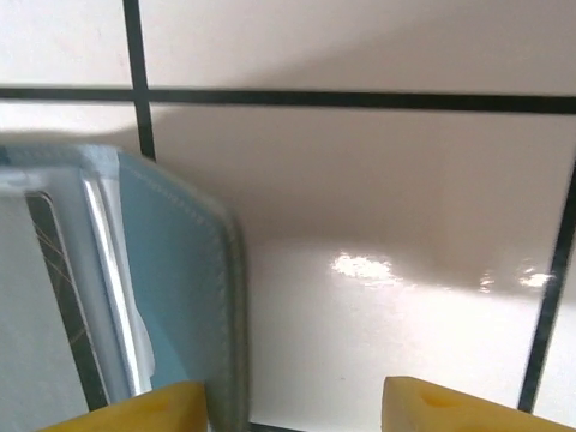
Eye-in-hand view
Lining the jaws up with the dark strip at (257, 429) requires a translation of 0.010 m to the left and 0.049 m down.
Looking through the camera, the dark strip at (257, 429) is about 0.148 m away.
